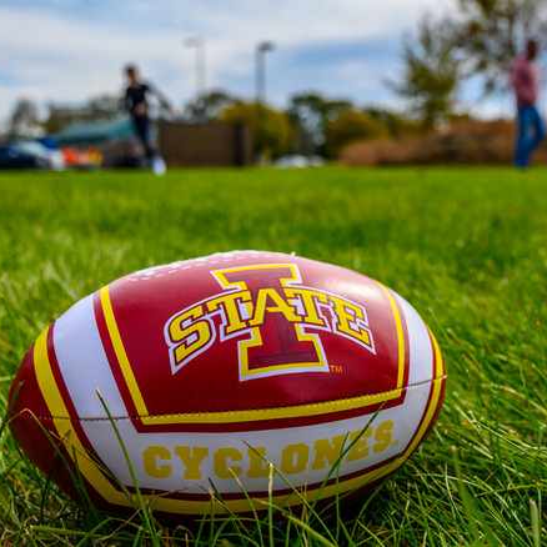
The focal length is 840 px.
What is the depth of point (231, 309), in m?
0.396
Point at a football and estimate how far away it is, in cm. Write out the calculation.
Location: (226, 386)
Edge pixels: (9, 412), (443, 367)
Apparent span = sqrt((443 - 9)^2 + (412 - 367)^2) = 436 px
Actual span ≈ 20.5 cm
Depth = focal length * actual span / apparent span = 840 * 20.5 / 436 = 39.5 cm
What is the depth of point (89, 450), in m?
0.392
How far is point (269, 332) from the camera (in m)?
0.391
